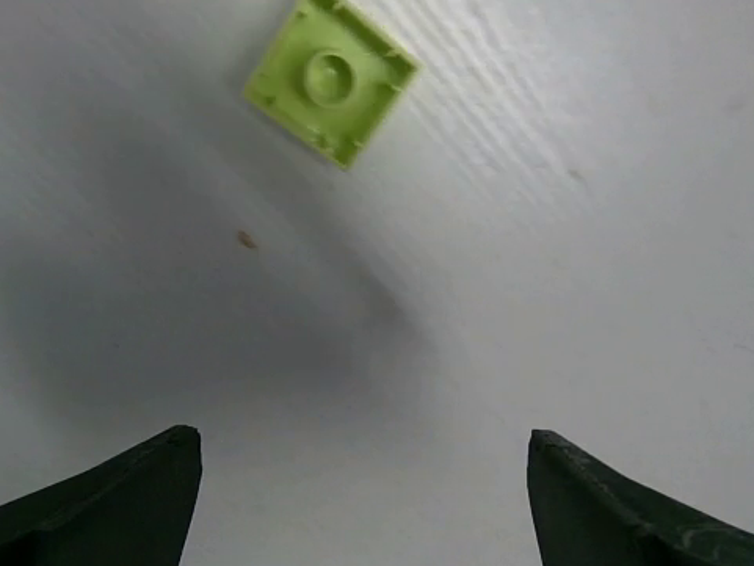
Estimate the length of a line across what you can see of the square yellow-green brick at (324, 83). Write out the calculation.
Real size ≈ 3.4 cm
Edges: (291, 131), (368, 20)
Apparent size = √((368 − 291)² + (131 − 20)²) = 135 px
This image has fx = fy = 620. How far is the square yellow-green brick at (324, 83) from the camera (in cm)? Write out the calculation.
Depth = focal length × real size / apparent size = 620 × 3.4 / 135 = 15.6 cm
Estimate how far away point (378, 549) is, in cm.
26.0
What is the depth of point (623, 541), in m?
0.088
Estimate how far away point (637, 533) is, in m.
0.084
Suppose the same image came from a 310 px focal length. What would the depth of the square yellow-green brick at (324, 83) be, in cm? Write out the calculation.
Depth = focal length × real size / apparent size = 310 × 3.4 / 135 = 7.8 cm
